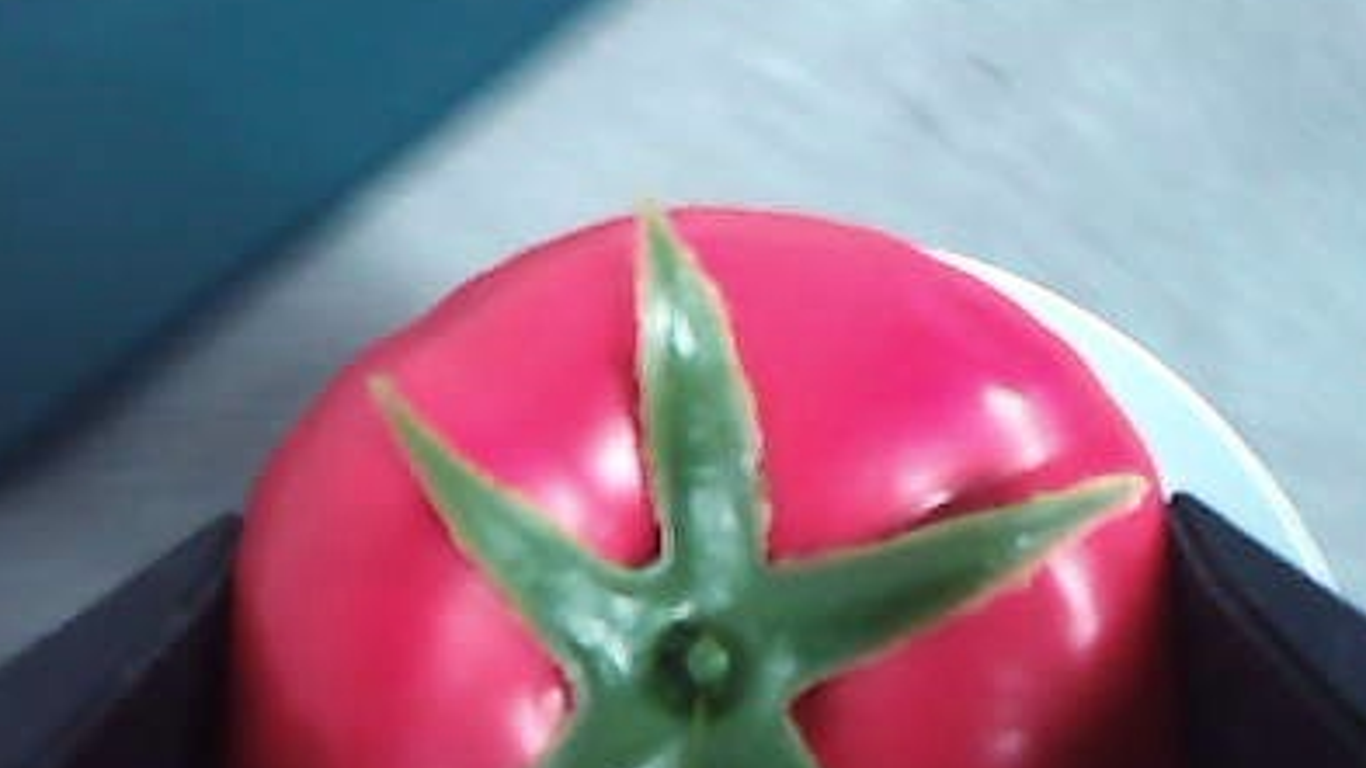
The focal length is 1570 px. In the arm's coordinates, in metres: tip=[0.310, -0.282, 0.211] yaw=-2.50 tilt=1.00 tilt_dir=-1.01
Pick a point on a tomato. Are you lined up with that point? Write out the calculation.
Tomato: at (460, 717)
Where the gripper would land if lowered straight down: (727, 551)
Offset right in the picture ≈ -0.019 m
Offset up in the picture ≈ -0.017 m
Picture right, in the arm's axes = (cos(yaw), sin(yaw)) = (cos(-2.50), sin(-2.50)) = (-0.801, -0.598)
Picture up, in the arm's axes = (-sin(yaw), cos(yaw)) = (0.598, -0.801)
Move = offset right × picture right + offset up × picture up = -0.019 × (-0.801, -0.598) + (-0.017) × (0.598, -0.801) = (0.005, 0.025) m
Goal = tip + move = (0.310, -0.282) + (0.005, 0.025) = (0.315, -0.257) m
Length of the move = √(0.005² + 0.025²) = 0.025 m
Lined up (within 0.02 m)? 0.025 ≥ 0.02, so no
